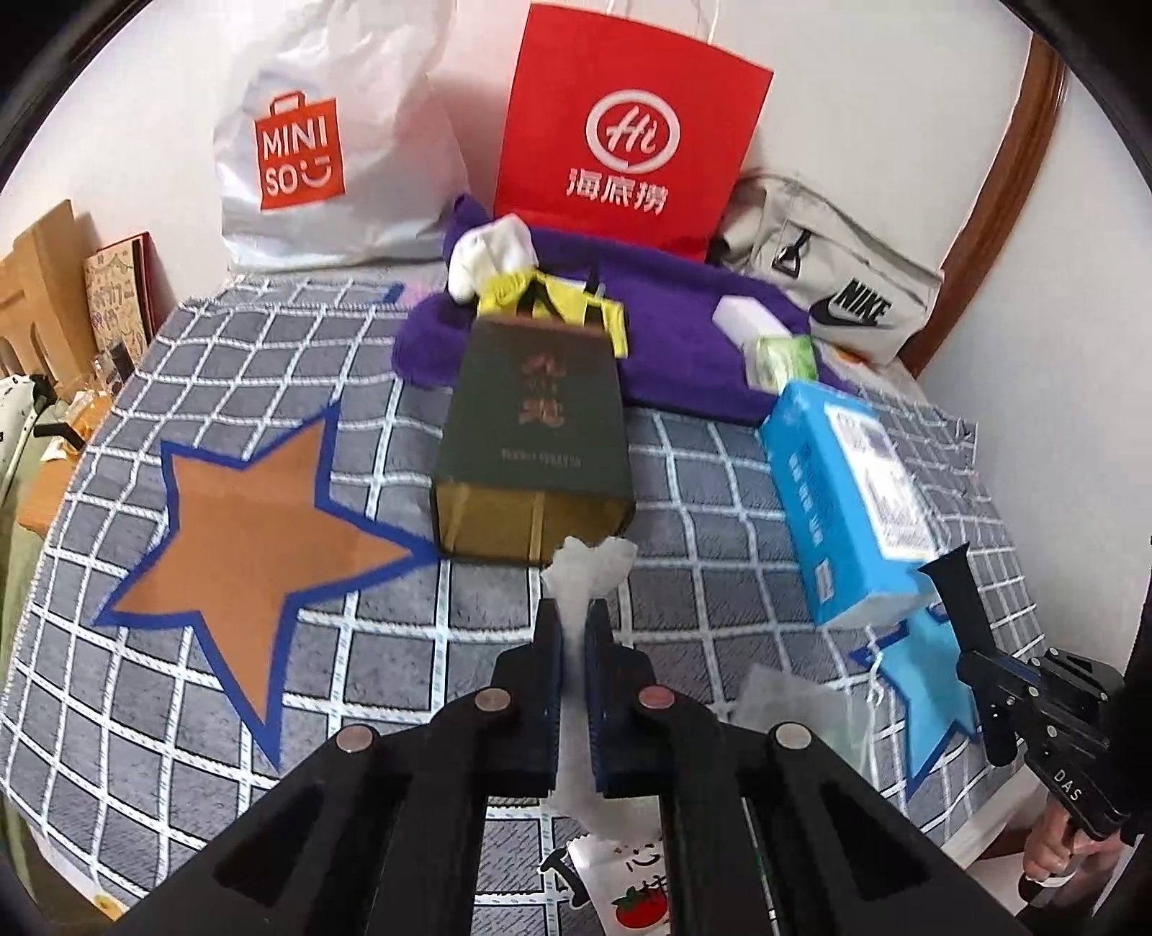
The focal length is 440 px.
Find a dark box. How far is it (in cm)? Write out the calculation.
Location: (533, 440)
Opposite edges: (442, 430), (629, 457)
Apparent span = sqrt((629 - 442)^2 + (457 - 430)^2) = 189 px
Real span: about 7.7 cm
Distance = focal length * real span / apparent span = 440 * 7.7 / 189 = 17.9 cm
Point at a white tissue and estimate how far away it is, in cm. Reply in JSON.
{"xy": [587, 566], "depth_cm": 13.1}
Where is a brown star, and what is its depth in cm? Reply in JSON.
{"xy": [253, 519], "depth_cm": 18.6}
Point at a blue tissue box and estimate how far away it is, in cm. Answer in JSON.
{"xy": [839, 497], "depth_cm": 21.3}
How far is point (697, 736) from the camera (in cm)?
6.7
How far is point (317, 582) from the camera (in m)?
0.179
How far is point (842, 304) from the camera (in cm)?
40.9
